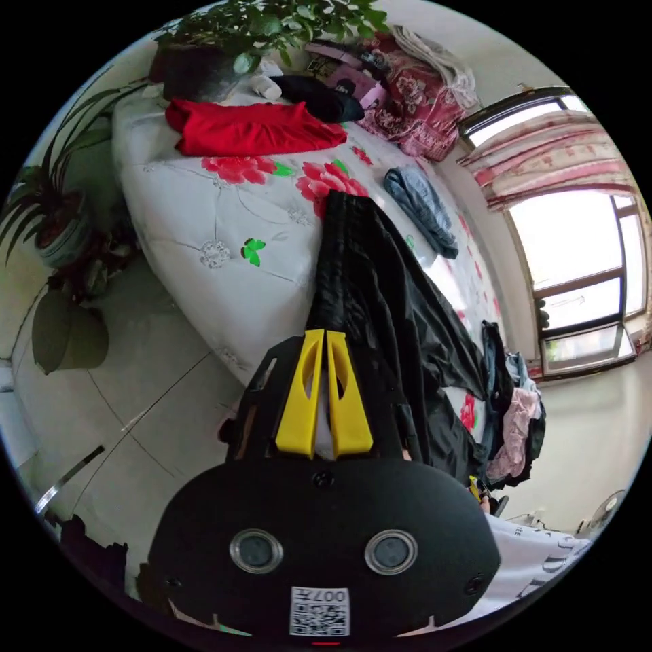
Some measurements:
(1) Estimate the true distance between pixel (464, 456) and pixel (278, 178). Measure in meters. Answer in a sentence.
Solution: A string stretched from pixel (464, 456) to pixel (278, 178) would measure 0.82 m.
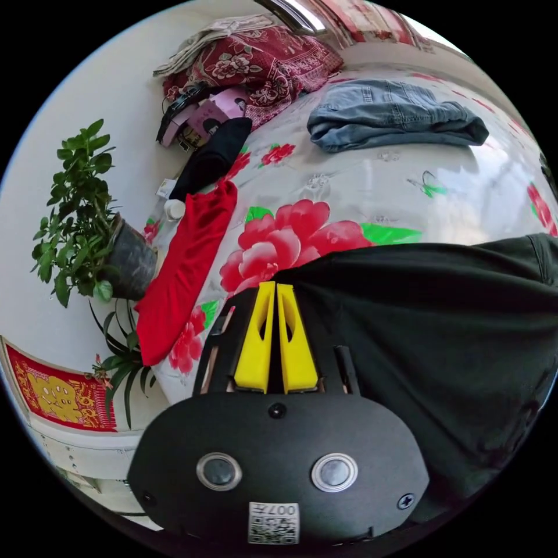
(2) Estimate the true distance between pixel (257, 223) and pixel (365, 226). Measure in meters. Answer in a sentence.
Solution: A string stretched from pixel (257, 223) to pixel (365, 226) would measure 0.14 m.
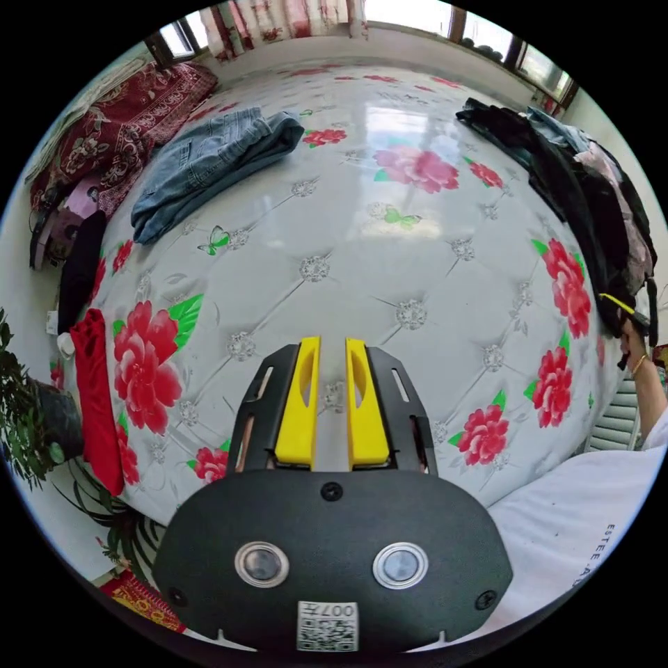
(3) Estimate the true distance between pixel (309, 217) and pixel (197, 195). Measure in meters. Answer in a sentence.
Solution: A string stretched from pixel (309, 217) to pixel (197, 195) would measure 0.19 m.
